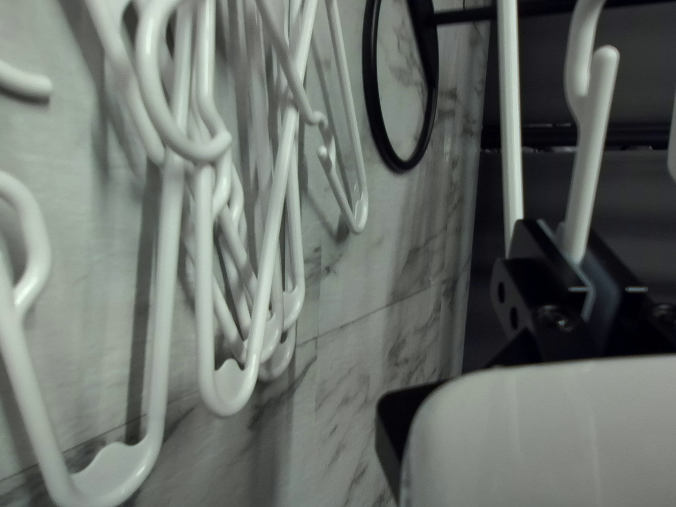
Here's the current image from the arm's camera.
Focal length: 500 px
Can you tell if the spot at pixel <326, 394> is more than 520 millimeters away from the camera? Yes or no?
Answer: No
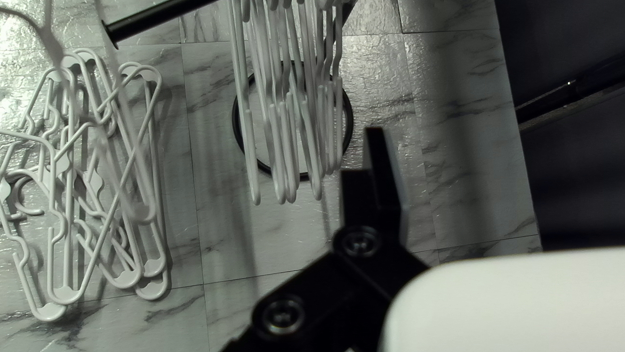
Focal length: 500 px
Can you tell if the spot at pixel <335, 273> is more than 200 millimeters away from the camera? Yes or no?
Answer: No
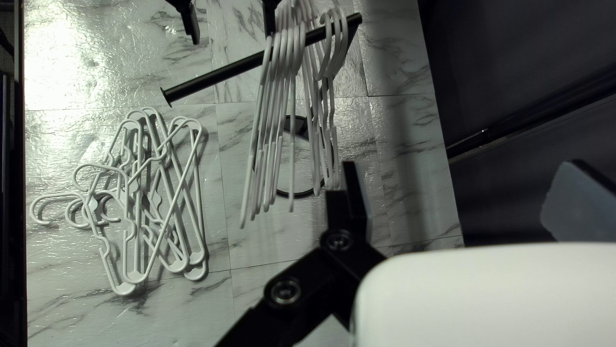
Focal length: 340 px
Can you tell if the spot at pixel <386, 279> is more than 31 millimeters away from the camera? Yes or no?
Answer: Yes
